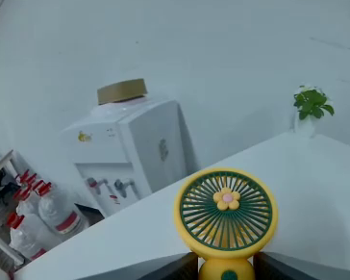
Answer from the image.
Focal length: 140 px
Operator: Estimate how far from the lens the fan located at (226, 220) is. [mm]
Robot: 83
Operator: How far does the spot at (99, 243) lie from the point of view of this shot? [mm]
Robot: 186
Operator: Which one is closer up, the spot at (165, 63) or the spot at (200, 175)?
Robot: spot at (200, 175)
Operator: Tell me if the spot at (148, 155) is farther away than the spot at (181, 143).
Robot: no
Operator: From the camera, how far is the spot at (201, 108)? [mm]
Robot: 543
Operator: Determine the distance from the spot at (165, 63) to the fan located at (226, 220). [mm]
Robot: 570
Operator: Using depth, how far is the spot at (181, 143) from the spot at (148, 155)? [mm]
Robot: 238
